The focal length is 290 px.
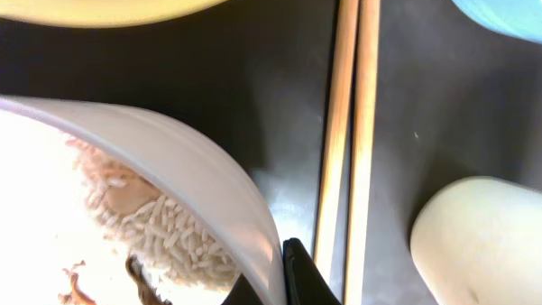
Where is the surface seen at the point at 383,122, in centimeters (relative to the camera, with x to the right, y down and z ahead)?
(4.7, -1.2, 12.0)

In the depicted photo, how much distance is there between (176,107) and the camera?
10.7cm

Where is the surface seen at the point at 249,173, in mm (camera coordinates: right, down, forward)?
(-9, 9, 118)

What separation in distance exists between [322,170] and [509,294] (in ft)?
0.23

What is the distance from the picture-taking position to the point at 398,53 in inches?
4.40

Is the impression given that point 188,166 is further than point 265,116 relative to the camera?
No

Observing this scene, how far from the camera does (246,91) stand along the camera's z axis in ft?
0.35

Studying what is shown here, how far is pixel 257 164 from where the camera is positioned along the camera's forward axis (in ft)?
0.39

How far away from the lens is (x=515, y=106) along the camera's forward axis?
0.411ft

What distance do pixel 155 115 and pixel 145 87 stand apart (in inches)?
0.48

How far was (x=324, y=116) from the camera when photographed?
4.54 inches

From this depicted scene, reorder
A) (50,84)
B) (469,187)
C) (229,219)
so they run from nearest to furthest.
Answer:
(229,219) < (50,84) < (469,187)

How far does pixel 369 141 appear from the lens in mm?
116

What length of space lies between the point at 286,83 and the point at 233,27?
2.7 cm

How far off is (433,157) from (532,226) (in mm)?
45

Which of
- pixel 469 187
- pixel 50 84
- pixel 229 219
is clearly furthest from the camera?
pixel 469 187

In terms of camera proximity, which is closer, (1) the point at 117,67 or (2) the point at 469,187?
(1) the point at 117,67

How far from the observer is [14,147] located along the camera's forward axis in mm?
91

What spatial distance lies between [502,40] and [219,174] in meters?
0.12

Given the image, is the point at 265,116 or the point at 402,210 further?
the point at 402,210

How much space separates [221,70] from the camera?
0.10 m

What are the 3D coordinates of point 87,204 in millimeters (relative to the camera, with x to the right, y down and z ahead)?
(-65, 18, 104)

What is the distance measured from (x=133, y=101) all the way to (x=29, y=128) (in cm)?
3.1
